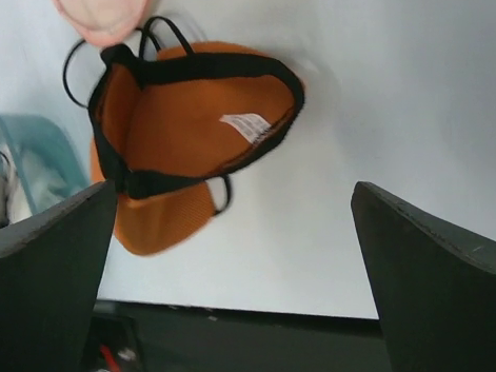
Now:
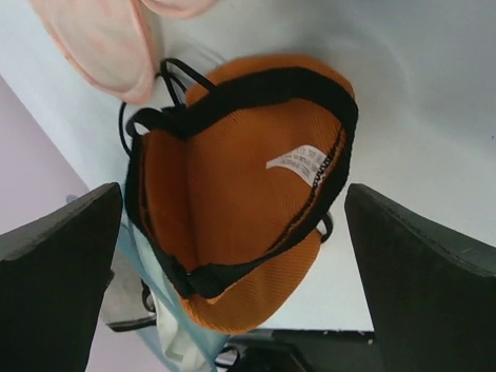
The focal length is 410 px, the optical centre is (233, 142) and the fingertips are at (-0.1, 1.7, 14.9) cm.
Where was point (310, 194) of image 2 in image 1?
[247, 147]
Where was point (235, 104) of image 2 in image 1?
[203, 74]
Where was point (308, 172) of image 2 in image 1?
[250, 133]
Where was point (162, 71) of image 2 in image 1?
[145, 27]
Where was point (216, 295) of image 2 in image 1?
[141, 198]
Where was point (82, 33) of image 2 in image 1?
out of view
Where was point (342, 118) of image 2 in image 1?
[296, 101]
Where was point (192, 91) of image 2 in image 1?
[167, 50]
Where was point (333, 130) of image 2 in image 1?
[284, 108]
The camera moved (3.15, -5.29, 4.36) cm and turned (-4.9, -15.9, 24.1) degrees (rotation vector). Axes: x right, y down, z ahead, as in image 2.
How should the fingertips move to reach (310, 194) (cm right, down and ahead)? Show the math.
Match in image 1: (247, 147)
Lens distortion: small
Without the rotation = (247, 147) rotated by (4.9, 15.9, -24.1) degrees = (355, 81)
Parallax in y = 81 − 194 = -113 px
Pixels from centre = 81 − 142 = -61 px
Depth = (focal length × move down − pixels from centre × move ahead) ÷ parallax = (410 × (-5.29) − (-61) × 4.36) ÷ (-113) = (-2168.9 − (-265.96)) ÷ (-113) = -1902.94 ÷ (-113) = 16.8 cm
Right of the camera = (x − centre x) × depth ÷ focal length = (310 − 233) × 16.8 ÷ 410 = 3.2 cm
Down from the camera = (y − centre y) × depth ÷ focal length = (194 − 142) × 16.8 ÷ 410 = 2.1 cm
From the fingertips = (right, down, depth) − fingertips = (3.2, 2.1, 16.8) − (-0.1, 1.7, 14.9) = (3.3, 0.4, 1.9) cm
Between the fingers? maybe
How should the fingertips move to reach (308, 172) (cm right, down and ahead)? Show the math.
Match in image 1: (250, 133)
Lens distortion: small
Without the rotation = (250, 133) rotated by (4.9, 15.9, -24.1) degrees = (352, 66)
Parallax in y = 66 − 172 = -106 px
Pixels from centre = 66 − 142 = -76 px
Depth = (focal length × move down − pixels from centre × move ahead) ÷ parallax = (410 × (-5.29) − (-76) × 4.36) ÷ (-106) = (-2168.9 − (-331.36)) ÷ (-106) = -1837.54 ÷ (-106) = 17.3 cm
Right of the camera = (x − centre x) × depth ÷ focal length = (308 − 233) × 17.3 ÷ 410 = 3.2 cm
Down from the camera = (y − centre y) × depth ÷ focal length = (172 − 142) × 17.3 ÷ 410 = 1.3 cm
From the fingertips = (right, down, depth) − fingertips = (3.2, 1.3, 17.3) − (-0.1, 1.7, 14.9) = (3.3, -0.4, 2.4) cm
Between the fingers? no
